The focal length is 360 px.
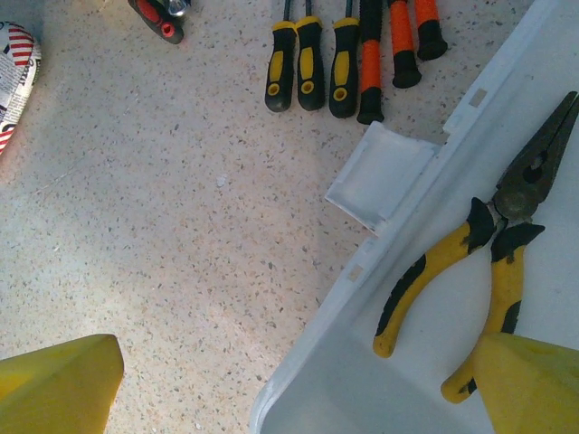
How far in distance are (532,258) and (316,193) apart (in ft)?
0.40

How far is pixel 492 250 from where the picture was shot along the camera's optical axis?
17.6cm

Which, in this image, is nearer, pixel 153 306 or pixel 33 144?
pixel 153 306

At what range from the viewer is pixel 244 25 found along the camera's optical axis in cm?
26.1

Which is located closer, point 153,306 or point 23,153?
point 153,306

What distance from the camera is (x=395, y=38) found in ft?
0.67

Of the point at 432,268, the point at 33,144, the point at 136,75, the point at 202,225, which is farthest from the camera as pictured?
the point at 33,144

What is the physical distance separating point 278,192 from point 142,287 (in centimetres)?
13.7

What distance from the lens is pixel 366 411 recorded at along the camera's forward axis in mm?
200

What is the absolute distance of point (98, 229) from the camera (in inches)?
12.01

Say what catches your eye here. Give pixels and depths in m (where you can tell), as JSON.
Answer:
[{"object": "clear case", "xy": [362, 390]}, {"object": "yellow-handled pliers", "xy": [445, 254], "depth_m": 0.181}]

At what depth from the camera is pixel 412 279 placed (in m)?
0.18

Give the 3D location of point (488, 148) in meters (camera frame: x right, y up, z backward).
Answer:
(0.104, 0.038, -0.185)

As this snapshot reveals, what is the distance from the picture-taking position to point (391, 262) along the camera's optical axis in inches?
7.53

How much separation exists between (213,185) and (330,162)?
0.09 m

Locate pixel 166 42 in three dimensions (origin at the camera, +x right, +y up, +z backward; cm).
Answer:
(-10.4, 14.9, -29.2)

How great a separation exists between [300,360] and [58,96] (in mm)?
353

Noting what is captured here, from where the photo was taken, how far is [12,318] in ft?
1.12
